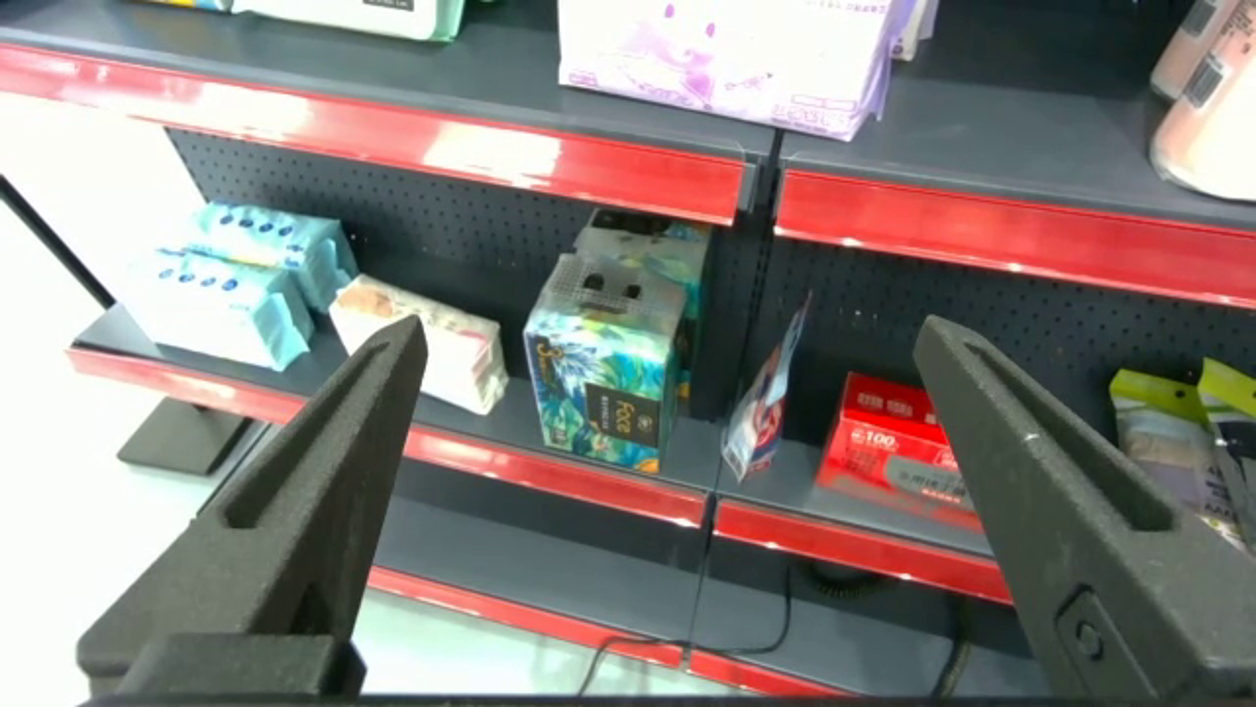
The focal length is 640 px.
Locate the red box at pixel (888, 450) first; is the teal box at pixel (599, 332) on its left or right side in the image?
left
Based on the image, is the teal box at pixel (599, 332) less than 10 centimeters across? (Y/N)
N
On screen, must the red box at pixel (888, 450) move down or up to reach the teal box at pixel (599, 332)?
up
